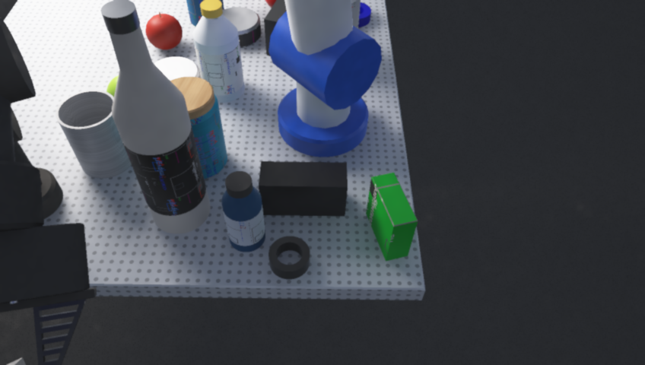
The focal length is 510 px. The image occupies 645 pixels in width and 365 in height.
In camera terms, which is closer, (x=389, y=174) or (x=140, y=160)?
(x=140, y=160)

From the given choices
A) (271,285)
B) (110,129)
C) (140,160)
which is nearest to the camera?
(140,160)

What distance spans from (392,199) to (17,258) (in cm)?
39.4

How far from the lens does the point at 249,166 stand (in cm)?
74.1

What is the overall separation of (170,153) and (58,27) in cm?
56.5

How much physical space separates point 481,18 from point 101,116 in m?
2.200

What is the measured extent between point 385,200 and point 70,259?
0.360 metres

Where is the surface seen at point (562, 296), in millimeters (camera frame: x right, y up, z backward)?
(726, -344, -1554)

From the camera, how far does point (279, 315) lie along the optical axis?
1492 millimetres

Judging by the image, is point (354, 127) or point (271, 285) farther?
point (354, 127)

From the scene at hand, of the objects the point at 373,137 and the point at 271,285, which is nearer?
the point at 271,285

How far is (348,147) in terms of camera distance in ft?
2.466

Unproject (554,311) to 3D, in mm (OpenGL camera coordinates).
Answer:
(689, -382, -1522)

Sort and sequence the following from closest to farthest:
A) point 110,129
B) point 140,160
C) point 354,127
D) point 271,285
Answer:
point 140,160 → point 271,285 → point 110,129 → point 354,127

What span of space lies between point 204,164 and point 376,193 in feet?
0.781

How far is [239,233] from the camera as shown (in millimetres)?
617

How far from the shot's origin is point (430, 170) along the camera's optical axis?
1865 mm

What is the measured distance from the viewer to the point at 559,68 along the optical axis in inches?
89.15

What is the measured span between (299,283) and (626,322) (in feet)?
4.287

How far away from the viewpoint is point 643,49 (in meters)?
2.374

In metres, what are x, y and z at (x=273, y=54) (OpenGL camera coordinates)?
(-0.066, 0.173, -0.692)

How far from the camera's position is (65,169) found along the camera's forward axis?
2.388ft

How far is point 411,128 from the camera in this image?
2.001m
